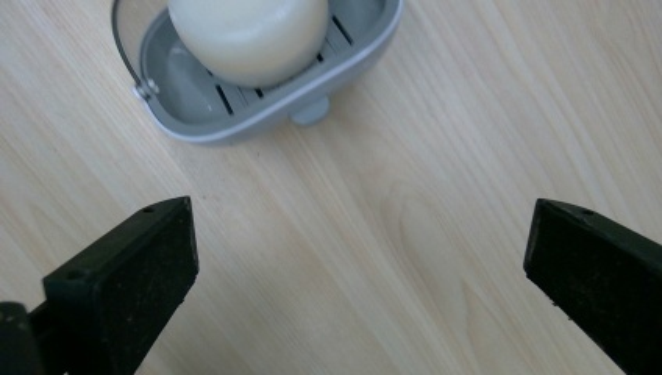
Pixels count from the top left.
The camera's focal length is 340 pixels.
In this image, the depth of pixel (528, 25) is roughly 8.2 inches.
Straight-line distance, pixel (487, 302) to pixel (286, 144): 6.8 inches.
From the lens, pixel (403, 330) is about 9.0 inches away.
